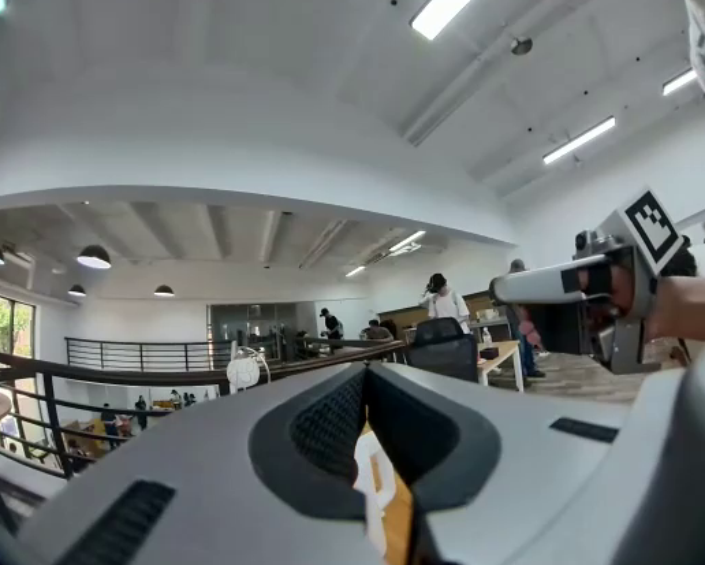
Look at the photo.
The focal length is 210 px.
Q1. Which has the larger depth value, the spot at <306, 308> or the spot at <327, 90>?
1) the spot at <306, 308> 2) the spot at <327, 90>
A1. 1

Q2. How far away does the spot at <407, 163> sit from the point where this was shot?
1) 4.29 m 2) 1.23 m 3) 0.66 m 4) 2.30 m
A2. 4

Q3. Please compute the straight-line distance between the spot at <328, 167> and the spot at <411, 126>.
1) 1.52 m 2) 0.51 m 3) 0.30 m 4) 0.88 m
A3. 1

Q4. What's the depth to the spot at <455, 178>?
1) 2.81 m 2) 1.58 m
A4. 1

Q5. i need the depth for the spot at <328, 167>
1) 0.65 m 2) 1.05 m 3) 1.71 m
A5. 3

